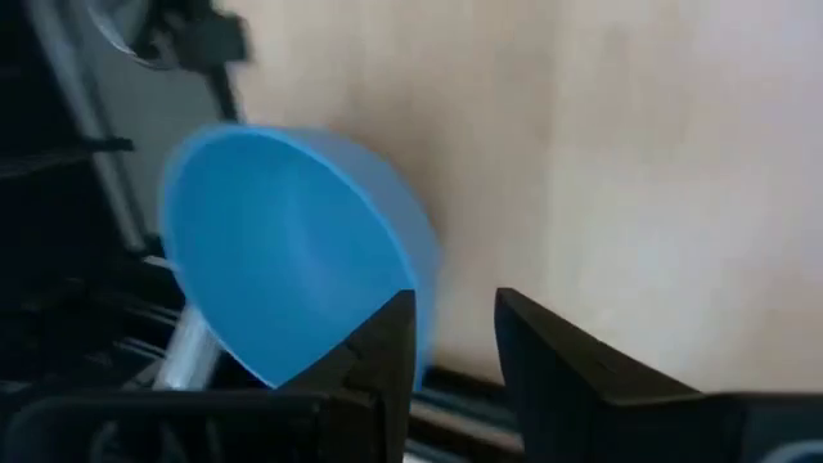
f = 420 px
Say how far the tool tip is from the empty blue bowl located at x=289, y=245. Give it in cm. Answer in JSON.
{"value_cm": 18.6}

